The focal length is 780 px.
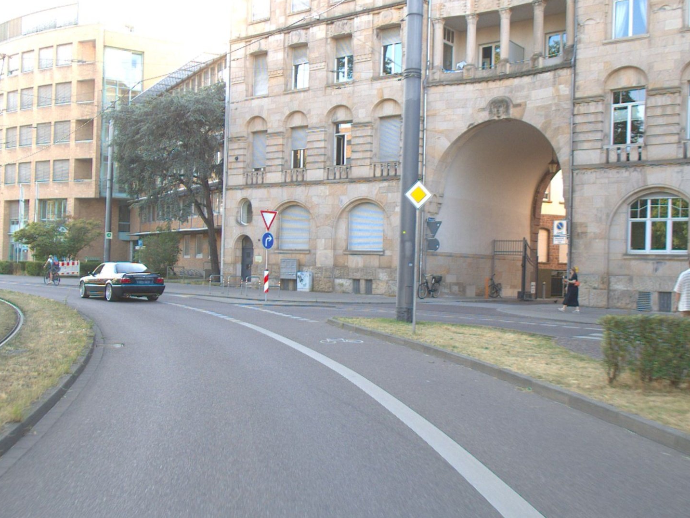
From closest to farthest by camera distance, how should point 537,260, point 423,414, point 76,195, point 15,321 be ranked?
point 423,414, point 15,321, point 537,260, point 76,195

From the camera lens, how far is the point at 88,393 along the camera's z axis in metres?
9.00

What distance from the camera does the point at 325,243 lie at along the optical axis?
1584 inches

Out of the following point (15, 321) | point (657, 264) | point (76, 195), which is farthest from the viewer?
point (76, 195)

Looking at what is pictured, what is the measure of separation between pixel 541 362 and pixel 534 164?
33597mm

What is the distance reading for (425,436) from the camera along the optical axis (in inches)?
270

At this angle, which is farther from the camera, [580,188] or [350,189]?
[350,189]

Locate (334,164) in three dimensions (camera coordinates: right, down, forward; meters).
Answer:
(-0.52, -4.75, 40.75)

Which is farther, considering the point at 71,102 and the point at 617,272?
the point at 71,102

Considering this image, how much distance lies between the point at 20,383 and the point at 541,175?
39939 mm

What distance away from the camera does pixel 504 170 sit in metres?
41.9

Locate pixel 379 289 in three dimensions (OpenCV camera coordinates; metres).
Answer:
(1.68, 1.44, 38.23)

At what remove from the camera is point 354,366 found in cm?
1143

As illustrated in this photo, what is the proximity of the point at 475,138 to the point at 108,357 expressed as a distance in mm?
28152

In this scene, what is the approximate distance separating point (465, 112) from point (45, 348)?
26883 mm

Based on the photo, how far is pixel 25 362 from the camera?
10.9 m

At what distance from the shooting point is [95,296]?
2966 centimetres

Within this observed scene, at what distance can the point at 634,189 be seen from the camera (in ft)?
101

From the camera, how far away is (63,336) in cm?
1451

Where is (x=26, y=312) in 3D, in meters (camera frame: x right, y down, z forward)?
(-8.59, 1.38, 20.87)

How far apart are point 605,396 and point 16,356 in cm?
842

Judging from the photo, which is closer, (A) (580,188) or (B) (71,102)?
(A) (580,188)

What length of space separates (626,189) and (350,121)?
14799mm
